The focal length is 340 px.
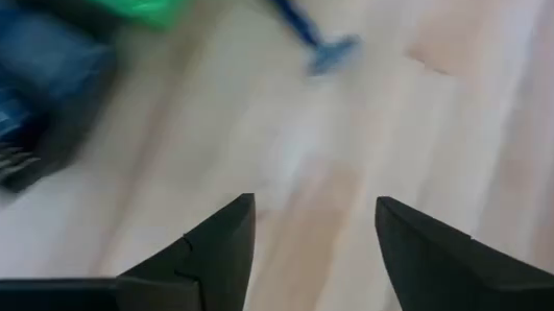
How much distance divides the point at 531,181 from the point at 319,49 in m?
0.186

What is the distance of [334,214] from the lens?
231mm

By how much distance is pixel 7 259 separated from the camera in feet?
0.693

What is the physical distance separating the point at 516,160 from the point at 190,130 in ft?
0.782

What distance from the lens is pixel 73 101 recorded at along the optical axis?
0.213 m

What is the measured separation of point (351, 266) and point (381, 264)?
2.2 cm

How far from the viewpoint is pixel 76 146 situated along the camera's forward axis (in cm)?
21.8

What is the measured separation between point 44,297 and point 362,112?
8.80 inches

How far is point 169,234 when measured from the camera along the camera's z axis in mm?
220

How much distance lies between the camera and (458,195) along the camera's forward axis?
24.0cm

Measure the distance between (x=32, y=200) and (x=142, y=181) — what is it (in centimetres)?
6.8

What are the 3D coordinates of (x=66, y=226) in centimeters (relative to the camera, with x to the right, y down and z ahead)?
(-13.3, 4.5, 21.5)

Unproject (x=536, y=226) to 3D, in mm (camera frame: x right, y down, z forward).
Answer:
(192, 53, 243)

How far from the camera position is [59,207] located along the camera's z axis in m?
0.216

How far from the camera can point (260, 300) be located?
223mm

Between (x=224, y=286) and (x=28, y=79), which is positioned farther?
(x=28, y=79)

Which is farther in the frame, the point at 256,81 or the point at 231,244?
the point at 256,81

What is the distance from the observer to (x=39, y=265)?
21.3 cm

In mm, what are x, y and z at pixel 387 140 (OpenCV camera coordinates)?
(79, -11, 238)

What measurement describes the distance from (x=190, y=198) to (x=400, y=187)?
14.4cm
